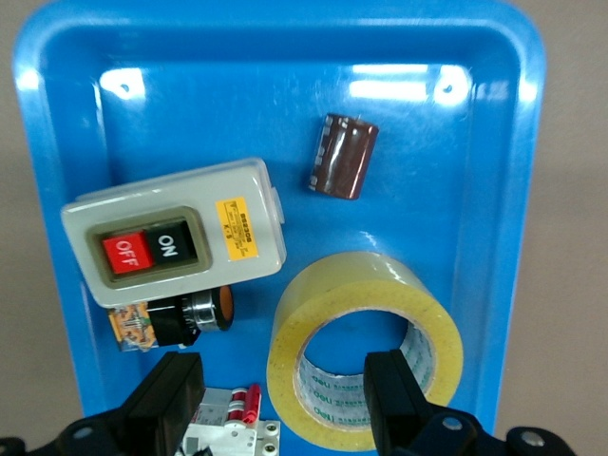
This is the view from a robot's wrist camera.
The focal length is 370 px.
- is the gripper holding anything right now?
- No, the jaws are apart with nothing gripped between them.
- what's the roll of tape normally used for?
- It's used for sealing boxes and packages.
- which of the white circuit breaker at pixel <233, 432> and pixel <514, 95> does the camera see from farther away
Answer in a sentence.
- Of the white circuit breaker at pixel <233, 432> and pixel <514, 95>, the more distant from the viewpoint is the white circuit breaker at pixel <233, 432>.
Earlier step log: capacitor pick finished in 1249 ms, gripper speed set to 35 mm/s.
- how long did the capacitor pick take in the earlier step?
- 1249 ms
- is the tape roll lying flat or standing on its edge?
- lying flat
